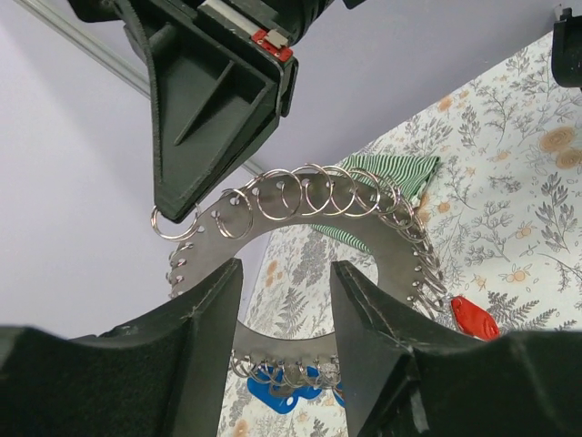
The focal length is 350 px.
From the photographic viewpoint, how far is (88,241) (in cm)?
69.8

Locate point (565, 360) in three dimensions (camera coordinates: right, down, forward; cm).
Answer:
(2.5, 1.2, 3.2)

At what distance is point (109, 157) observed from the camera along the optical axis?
2.559 ft

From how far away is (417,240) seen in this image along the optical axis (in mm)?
173

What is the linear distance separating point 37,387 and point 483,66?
81.2 cm

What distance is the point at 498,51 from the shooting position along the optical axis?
646 millimetres

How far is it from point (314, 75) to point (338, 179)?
687 mm

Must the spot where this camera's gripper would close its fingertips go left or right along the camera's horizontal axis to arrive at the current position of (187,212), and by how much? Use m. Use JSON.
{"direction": "left", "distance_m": 0.046}

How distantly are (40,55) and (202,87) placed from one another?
32.01 inches

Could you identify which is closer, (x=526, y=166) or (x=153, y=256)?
(x=526, y=166)

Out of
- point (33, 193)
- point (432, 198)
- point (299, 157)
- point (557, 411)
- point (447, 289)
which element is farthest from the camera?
point (299, 157)

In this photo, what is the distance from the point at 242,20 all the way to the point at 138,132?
0.778 m

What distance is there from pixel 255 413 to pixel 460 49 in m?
0.765

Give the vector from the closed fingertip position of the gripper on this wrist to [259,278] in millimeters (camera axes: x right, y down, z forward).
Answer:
(-80, 118, 734)

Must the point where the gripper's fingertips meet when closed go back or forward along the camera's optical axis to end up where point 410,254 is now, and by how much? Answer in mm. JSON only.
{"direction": "forward", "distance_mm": 28}

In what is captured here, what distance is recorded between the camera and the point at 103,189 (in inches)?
29.48

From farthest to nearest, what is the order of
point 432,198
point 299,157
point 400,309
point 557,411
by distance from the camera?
1. point 299,157
2. point 432,198
3. point 400,309
4. point 557,411

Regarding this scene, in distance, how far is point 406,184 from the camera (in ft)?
2.016

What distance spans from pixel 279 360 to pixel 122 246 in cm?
63.0

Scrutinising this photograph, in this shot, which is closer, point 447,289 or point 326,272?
point 447,289

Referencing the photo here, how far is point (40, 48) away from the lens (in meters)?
0.754

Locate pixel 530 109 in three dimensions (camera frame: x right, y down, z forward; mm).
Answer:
(345, -165, 508)

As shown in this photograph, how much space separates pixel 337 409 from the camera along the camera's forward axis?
48.8 centimetres

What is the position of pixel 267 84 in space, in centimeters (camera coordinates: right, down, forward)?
(-1.2, -6.4, 16.3)

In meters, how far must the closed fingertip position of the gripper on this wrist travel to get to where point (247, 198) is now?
0.034

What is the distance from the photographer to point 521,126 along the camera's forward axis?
0.504 meters

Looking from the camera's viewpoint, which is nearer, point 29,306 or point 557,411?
point 557,411
